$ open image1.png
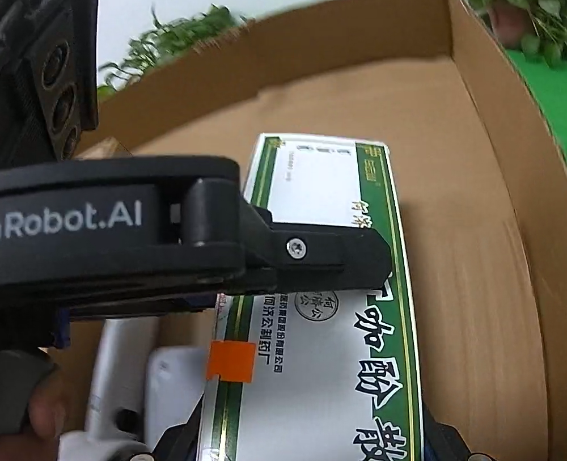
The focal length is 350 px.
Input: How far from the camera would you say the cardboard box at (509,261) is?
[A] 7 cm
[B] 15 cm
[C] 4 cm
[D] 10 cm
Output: B
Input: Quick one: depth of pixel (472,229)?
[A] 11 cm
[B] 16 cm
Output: B
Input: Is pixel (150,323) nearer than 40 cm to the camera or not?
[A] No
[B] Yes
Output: B
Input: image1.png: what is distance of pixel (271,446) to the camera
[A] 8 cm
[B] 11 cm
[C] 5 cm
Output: A
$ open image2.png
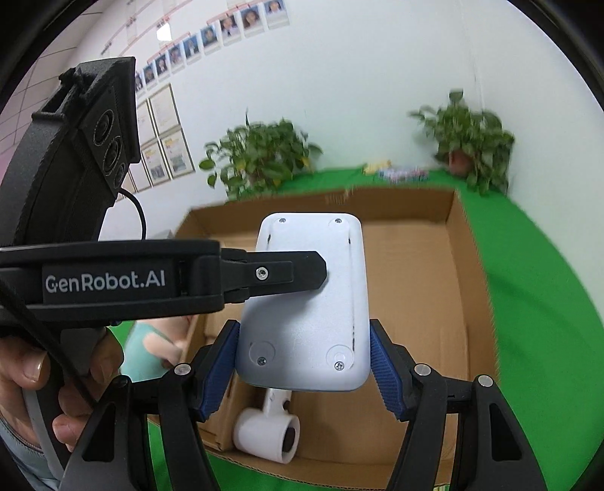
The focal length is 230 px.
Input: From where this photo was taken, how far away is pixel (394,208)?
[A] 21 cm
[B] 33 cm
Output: B
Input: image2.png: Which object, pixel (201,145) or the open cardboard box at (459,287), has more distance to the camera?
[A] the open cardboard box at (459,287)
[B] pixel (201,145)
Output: B
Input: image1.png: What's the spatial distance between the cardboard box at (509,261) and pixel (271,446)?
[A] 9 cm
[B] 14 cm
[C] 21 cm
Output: B
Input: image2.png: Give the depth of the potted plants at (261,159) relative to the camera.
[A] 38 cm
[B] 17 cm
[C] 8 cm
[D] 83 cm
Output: D
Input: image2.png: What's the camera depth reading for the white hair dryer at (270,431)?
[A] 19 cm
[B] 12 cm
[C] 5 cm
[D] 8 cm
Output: A
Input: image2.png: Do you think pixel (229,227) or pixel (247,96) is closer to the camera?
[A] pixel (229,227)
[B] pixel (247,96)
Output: A
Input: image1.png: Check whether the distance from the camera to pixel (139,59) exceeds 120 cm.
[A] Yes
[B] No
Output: B
